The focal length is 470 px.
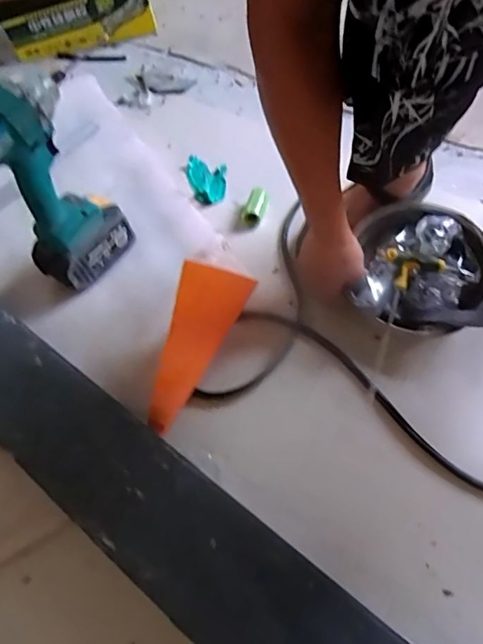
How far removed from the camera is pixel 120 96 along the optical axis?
0.959 m

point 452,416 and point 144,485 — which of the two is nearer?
point 144,485

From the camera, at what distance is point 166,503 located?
0.461 m

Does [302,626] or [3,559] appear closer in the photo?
[302,626]

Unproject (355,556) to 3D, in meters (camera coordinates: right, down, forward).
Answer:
(0.111, 0.221, 0.466)

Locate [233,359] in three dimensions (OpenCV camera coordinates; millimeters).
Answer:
(-7, 43, 586)

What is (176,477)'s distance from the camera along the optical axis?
47.5 cm

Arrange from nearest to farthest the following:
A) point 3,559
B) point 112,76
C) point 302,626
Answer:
point 302,626, point 3,559, point 112,76

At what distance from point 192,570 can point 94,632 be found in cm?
12.5

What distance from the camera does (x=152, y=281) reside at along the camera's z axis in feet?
2.164

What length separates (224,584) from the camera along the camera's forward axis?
418 mm

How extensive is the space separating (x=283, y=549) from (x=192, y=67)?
93.9 centimetres

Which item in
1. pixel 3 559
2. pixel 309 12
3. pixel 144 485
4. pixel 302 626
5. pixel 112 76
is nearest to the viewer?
pixel 309 12

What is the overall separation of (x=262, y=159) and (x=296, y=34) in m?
0.605

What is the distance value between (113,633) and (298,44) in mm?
524

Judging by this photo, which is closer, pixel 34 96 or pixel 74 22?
pixel 34 96

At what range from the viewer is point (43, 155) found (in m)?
0.560

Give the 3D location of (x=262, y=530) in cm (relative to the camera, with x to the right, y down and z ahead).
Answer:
(2.1, 18.3, 44.2)

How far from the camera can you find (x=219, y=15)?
109.0 cm

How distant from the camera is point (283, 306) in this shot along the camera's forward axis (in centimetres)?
63.2

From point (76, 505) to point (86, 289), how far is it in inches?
12.30

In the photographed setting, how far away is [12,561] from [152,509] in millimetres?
167

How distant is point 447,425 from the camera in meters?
0.538
